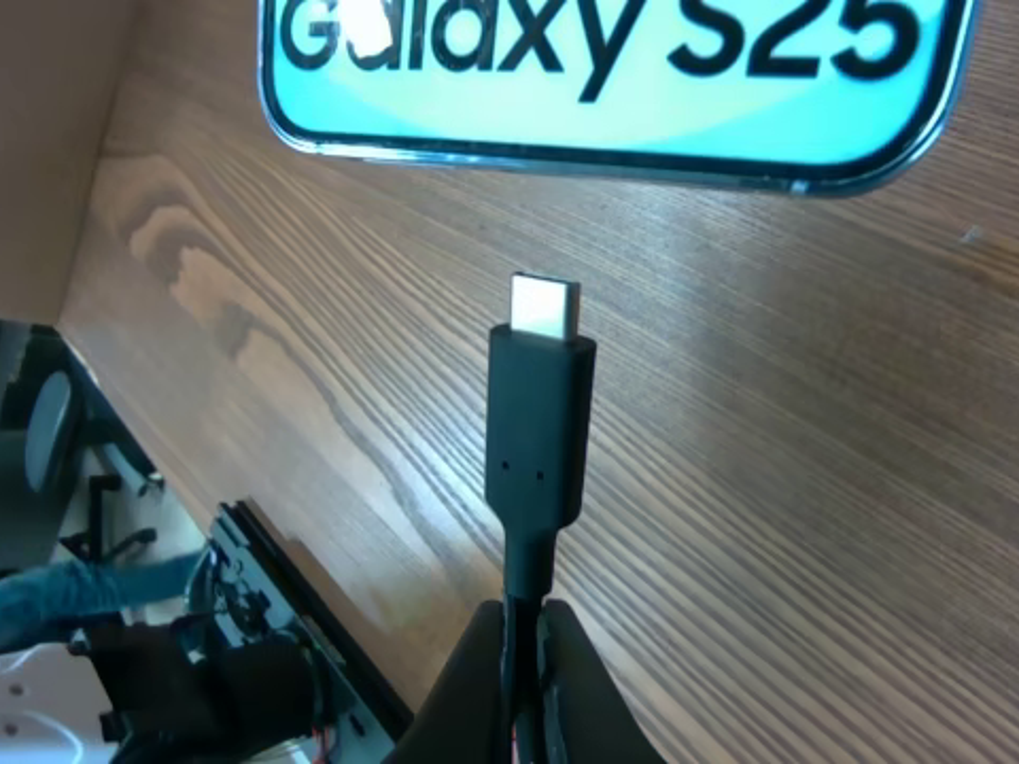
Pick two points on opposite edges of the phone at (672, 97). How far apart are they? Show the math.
Physical size ≈ 6.9 cm
Endpoints: (262, 97), (952, 97)
Size in the image = 952 − 262 = 690 px
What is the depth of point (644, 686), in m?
0.323
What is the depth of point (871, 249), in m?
0.270
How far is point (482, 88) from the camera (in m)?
0.067
